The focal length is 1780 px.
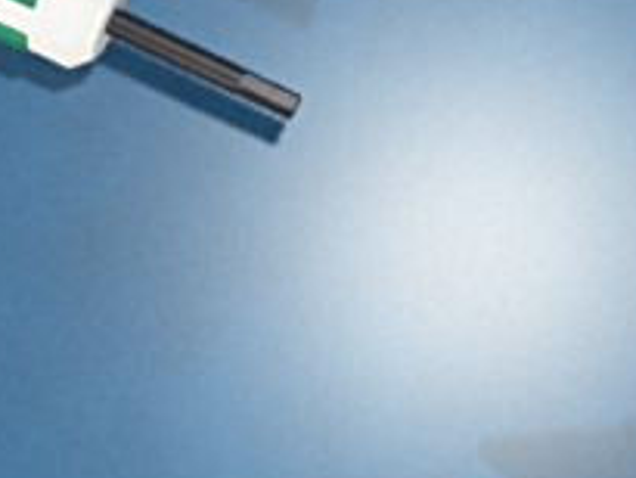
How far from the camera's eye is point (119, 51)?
1.004ft

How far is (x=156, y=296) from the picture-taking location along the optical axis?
0.299 meters

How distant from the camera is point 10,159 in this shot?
30.1 cm

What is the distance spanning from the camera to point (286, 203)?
0.303 metres
